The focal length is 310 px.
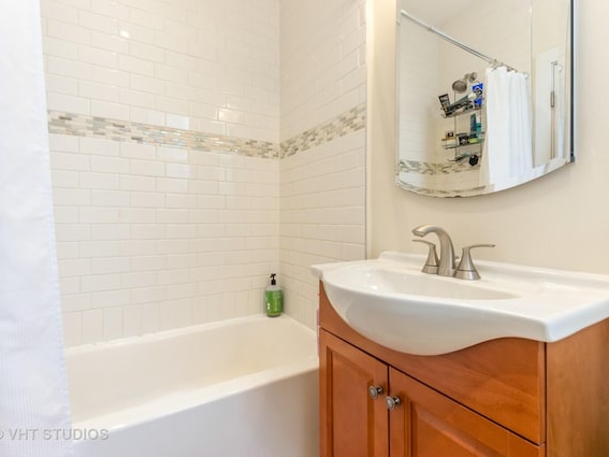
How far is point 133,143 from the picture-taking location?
4.93 ft

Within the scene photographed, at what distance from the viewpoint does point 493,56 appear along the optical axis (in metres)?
0.87

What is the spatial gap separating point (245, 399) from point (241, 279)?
2.68 feet

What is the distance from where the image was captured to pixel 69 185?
4.52ft

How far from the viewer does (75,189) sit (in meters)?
1.39

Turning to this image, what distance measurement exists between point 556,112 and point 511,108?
12 centimetres

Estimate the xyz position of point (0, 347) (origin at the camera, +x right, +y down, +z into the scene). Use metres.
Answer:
(-0.61, 0.24, 0.60)

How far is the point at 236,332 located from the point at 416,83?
149cm

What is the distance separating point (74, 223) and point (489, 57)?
1.73 metres

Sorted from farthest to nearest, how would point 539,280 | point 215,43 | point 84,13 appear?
point 215,43 → point 84,13 → point 539,280

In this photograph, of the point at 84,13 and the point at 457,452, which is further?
the point at 84,13

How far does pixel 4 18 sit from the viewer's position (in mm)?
621

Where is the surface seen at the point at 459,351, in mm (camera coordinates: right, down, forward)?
(293, 233, 591)

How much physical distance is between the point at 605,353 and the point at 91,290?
1809mm

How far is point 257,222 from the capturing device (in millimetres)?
1838

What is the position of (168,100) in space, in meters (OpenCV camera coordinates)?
(-0.71, -0.66, 1.57)

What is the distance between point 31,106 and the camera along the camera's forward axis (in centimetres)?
65

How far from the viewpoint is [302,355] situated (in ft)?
5.14

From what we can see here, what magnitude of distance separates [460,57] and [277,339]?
1538 mm

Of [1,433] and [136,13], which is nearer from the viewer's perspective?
[1,433]

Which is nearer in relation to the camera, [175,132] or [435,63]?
[435,63]

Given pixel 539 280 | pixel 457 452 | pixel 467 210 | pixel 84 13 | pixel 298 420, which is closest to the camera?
pixel 457 452
